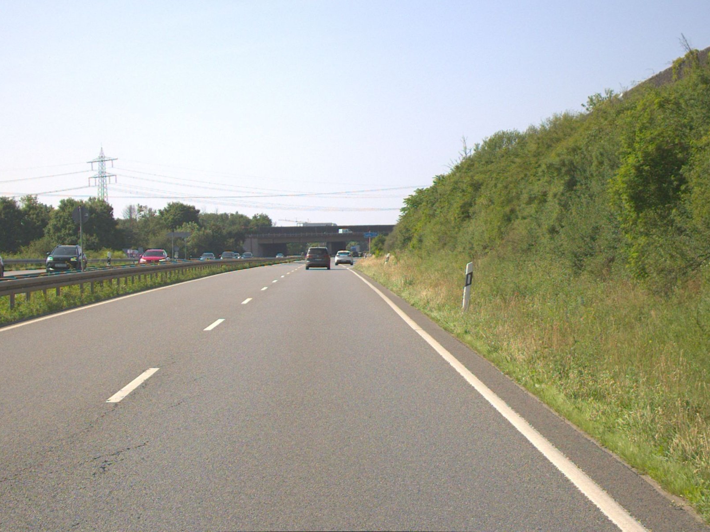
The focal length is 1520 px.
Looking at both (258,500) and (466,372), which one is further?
(466,372)

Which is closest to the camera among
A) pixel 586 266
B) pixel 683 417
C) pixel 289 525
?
pixel 289 525

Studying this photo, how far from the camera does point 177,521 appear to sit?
821 centimetres

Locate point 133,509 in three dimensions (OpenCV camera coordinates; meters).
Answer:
(-1.26, 1.37, 8.64)

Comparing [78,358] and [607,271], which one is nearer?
[78,358]

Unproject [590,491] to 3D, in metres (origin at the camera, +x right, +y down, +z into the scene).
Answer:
(1.42, 1.36, 9.21)

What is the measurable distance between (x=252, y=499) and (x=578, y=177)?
3265 centimetres

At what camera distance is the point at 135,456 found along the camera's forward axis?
10.7 meters

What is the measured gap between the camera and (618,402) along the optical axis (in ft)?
41.5

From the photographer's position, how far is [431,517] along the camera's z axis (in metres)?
8.43

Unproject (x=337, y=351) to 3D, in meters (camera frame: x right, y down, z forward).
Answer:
(-0.24, 1.17, 20.91)

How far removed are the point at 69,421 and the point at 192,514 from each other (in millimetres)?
4573

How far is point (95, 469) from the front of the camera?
33.1 feet

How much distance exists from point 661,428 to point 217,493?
356 centimetres

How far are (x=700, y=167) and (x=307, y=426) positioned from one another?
52.5ft

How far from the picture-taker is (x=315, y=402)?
1446 centimetres

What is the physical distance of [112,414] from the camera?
13.4m

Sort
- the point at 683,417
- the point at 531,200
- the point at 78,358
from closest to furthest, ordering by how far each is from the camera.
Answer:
1. the point at 683,417
2. the point at 78,358
3. the point at 531,200

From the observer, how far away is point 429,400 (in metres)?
14.7

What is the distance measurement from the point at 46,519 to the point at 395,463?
297 cm

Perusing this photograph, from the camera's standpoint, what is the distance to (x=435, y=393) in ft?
50.4

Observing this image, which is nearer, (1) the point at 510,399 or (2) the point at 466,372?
(1) the point at 510,399

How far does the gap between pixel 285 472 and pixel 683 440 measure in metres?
2.63
